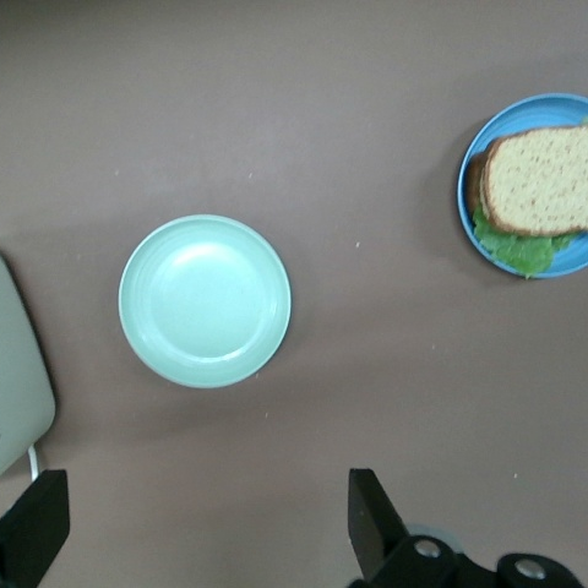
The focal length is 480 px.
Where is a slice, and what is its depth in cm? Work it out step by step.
Location: (553, 180)
Edge pixels: (551, 127), (559, 234)
Apparent span = √((559 - 551)² + (234 - 127)²) = 107 px
Real span ≈ 10.9 cm
Depth = focal length × real span / apparent span = 480 × 10.9 / 107 = 48.9 cm
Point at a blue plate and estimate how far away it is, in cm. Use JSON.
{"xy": [548, 109], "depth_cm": 52.4}
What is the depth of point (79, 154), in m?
0.549
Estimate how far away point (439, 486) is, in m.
0.590
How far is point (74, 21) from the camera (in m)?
0.530
